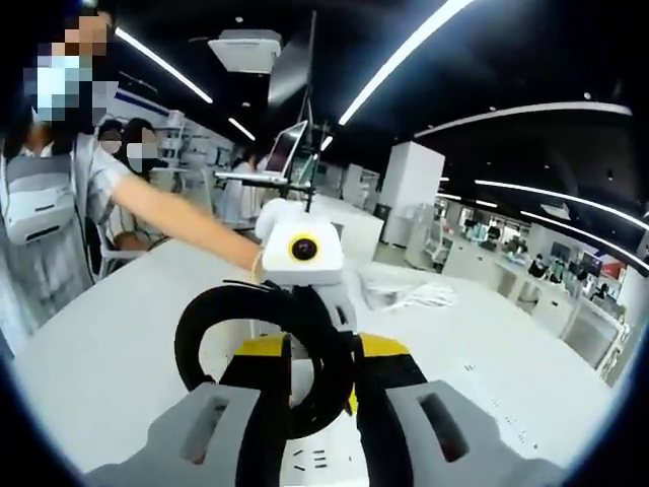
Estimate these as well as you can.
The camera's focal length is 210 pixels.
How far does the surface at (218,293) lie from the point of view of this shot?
about 3.7 in
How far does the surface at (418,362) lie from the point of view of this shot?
about 9.8 in
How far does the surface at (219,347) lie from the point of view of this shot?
about 8.0 in
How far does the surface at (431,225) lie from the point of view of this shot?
about 131.7 in
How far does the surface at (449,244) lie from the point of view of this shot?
about 107.9 in
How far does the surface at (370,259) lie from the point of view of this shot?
about 86.6 in
